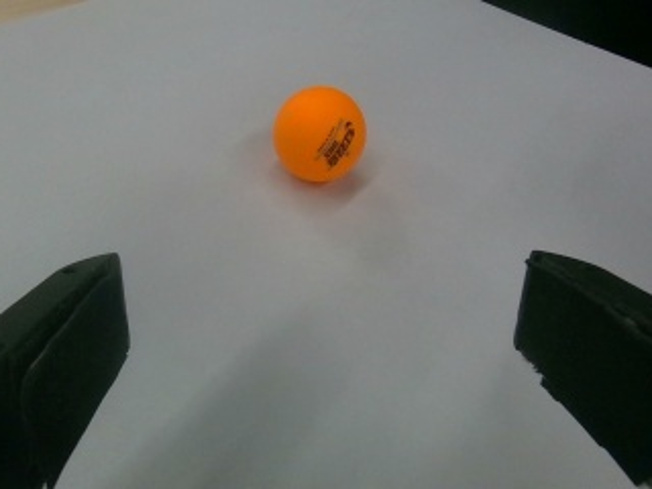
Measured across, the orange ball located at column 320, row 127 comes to 3.9 cm.
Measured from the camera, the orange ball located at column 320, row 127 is 17.4 cm away.
